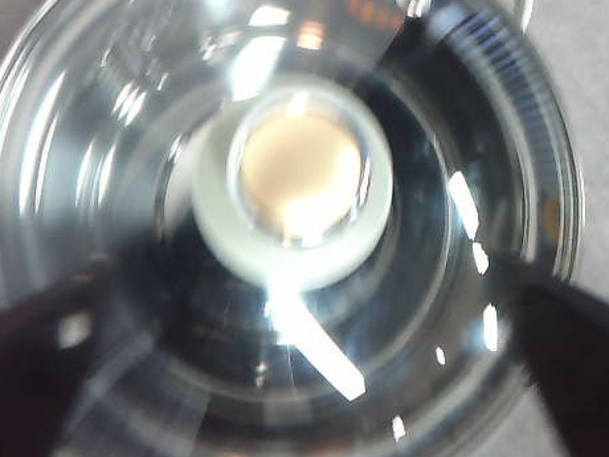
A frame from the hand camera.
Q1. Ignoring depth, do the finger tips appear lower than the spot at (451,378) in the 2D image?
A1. No

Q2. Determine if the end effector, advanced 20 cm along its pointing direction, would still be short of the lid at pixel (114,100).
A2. No

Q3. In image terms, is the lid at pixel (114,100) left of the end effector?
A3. Yes

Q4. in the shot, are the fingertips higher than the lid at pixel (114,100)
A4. No

